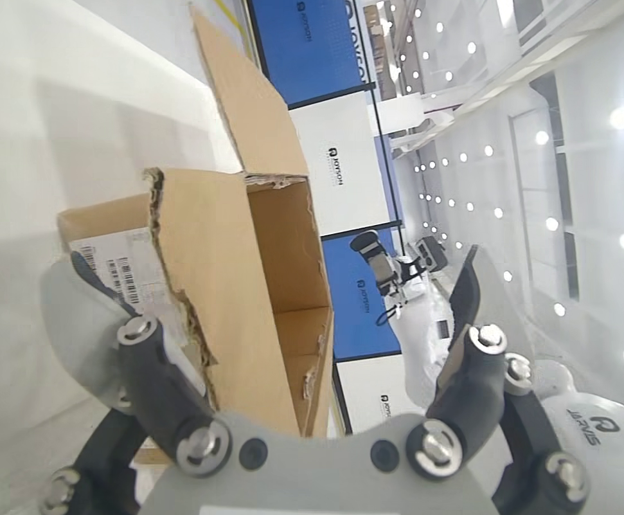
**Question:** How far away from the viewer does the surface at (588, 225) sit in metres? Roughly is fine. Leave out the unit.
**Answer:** 4.1

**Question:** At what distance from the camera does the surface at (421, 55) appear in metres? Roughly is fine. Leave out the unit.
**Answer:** 6.0

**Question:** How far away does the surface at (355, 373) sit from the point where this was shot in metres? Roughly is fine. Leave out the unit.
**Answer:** 3.6

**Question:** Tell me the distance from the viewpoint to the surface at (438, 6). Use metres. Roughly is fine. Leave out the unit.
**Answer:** 5.3

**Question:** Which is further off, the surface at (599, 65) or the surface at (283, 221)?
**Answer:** surface at (599, 65)

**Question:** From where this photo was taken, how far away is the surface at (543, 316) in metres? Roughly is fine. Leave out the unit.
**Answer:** 5.4

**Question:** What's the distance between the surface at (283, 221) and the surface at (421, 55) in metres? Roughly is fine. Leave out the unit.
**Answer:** 7.3

